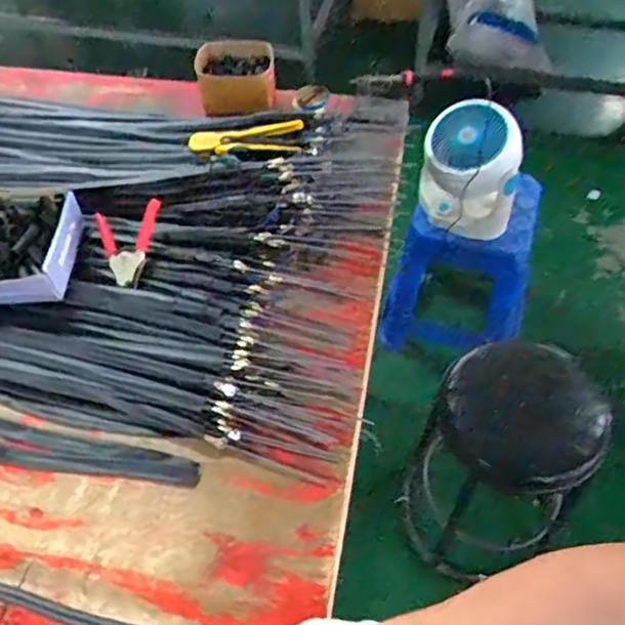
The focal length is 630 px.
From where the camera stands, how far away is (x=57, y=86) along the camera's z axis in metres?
1.403

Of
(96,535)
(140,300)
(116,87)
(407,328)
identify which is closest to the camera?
(96,535)

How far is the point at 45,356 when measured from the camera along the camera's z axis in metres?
0.932

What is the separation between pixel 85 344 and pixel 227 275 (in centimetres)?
23.4

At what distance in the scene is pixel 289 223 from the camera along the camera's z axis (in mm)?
1037

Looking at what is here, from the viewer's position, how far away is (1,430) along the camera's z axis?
905 millimetres

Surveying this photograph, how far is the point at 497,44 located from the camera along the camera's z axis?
2.044 m

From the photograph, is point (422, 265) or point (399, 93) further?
point (422, 265)

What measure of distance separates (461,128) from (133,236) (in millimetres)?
667

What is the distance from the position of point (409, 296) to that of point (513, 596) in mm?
1068

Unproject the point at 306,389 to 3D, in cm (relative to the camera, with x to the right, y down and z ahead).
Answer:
(-0.8, 10.9, 88.9)

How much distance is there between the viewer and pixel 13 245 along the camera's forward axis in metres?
1.006

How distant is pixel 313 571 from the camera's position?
77.1 cm

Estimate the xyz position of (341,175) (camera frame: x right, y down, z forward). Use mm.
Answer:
(49, -232, 1069)

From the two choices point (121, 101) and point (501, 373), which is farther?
point (121, 101)

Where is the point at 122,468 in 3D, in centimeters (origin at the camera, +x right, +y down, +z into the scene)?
(-25.6, 21.1, 85.2)

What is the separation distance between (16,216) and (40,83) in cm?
54.6

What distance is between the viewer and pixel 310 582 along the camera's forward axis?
76.4 cm

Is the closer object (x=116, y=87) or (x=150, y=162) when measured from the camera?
(x=150, y=162)

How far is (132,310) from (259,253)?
21.9 centimetres

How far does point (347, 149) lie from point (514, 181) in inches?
14.77

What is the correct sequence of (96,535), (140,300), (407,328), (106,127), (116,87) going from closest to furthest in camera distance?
1. (96,535)
2. (140,300)
3. (106,127)
4. (116,87)
5. (407,328)

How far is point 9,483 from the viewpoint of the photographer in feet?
2.797
